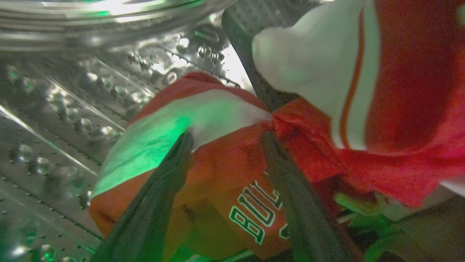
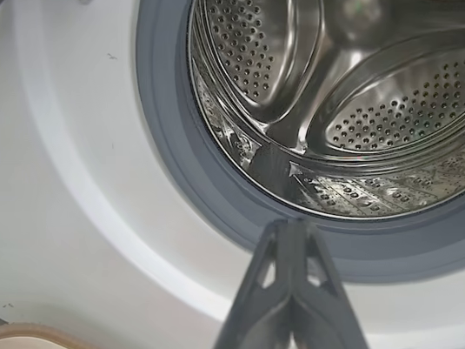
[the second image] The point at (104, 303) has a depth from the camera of 45 cm.
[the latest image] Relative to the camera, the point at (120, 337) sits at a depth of 48 cm.
